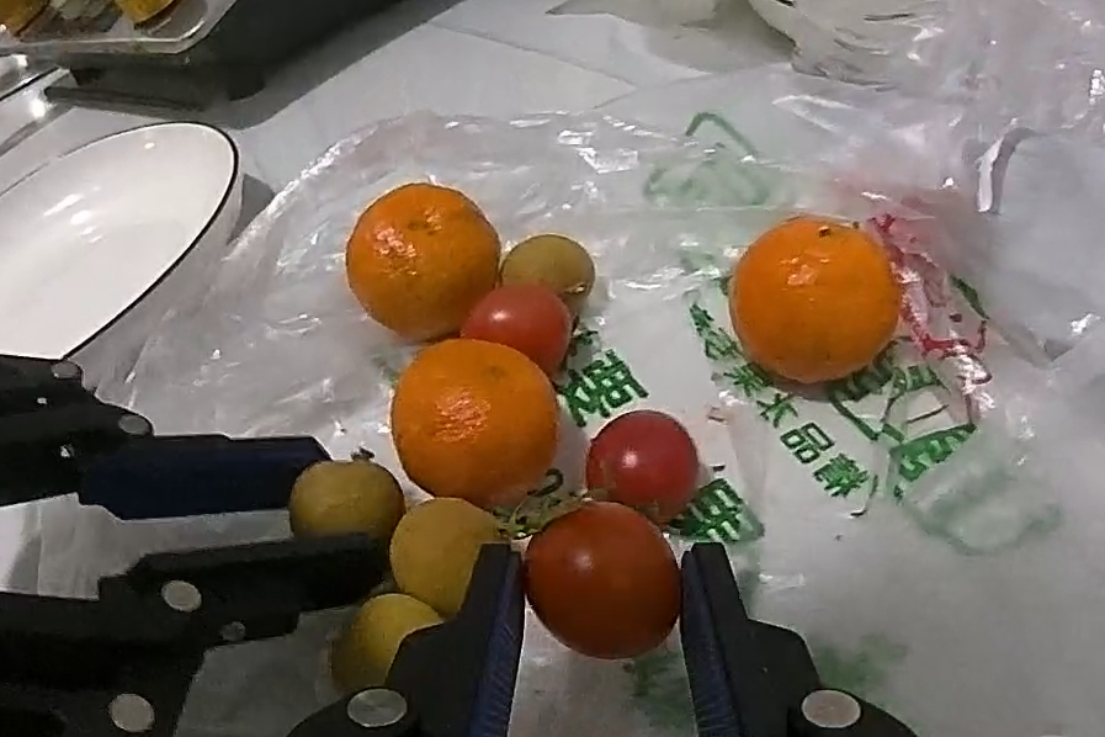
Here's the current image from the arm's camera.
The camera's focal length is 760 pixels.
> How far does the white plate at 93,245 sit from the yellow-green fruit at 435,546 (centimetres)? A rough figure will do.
24 cm
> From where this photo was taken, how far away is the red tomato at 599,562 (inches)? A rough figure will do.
4 in
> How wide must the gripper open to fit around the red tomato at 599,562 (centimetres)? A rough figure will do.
2 cm
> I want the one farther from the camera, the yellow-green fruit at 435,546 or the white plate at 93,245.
the white plate
